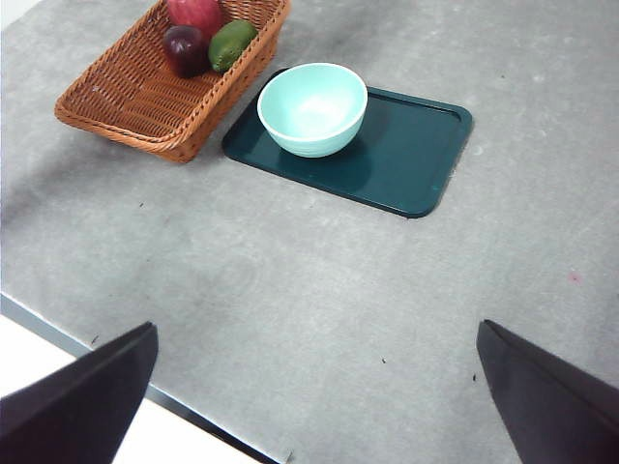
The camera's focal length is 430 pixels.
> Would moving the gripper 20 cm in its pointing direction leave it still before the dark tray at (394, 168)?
yes
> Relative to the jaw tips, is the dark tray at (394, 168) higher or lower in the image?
higher
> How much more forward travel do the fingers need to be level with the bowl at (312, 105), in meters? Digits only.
0.43
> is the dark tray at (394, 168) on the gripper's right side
yes
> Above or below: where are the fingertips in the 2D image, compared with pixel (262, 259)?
below
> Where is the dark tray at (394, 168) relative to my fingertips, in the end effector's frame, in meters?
right by 0.08, down by 0.04 and forward by 0.37
